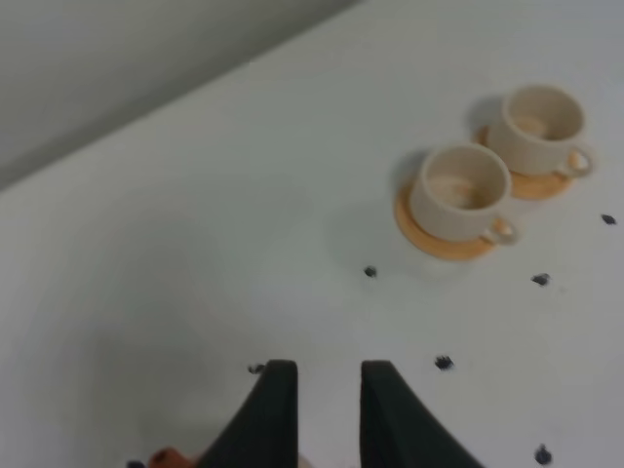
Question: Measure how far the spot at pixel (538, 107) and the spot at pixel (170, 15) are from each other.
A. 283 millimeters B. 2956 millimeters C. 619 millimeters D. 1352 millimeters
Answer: A

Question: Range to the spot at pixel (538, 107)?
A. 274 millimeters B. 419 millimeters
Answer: B

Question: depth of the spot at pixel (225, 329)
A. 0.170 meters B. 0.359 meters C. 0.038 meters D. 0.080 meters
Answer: B

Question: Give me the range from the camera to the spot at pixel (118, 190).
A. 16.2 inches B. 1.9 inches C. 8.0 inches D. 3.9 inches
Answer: A

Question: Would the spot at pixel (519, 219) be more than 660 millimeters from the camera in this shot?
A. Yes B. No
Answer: B

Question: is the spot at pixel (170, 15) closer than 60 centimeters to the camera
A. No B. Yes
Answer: B

